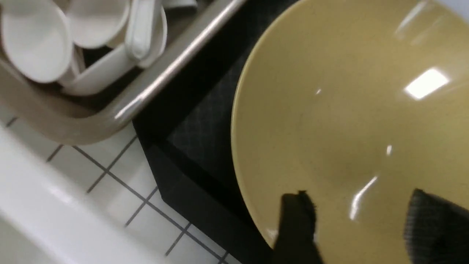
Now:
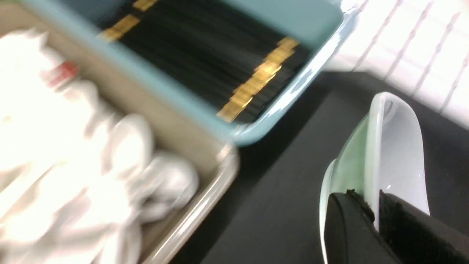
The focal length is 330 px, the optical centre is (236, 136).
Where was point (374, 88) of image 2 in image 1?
out of view
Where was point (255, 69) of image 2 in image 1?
out of view
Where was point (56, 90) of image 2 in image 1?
out of view
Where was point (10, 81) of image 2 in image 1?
out of view
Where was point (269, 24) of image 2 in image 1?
out of view
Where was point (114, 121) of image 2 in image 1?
out of view
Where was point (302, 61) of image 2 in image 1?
out of view
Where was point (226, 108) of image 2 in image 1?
out of view
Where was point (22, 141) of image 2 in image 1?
out of view
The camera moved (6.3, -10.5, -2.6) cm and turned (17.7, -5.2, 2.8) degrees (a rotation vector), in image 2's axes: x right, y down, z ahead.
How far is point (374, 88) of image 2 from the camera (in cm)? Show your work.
Same point in image 1: out of view, so can't triangulate
Estimated depth ≈ 42.9 cm
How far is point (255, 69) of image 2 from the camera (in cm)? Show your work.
Same point in image 1: out of view, so can't triangulate
Estimated depth ≈ 41.9 cm
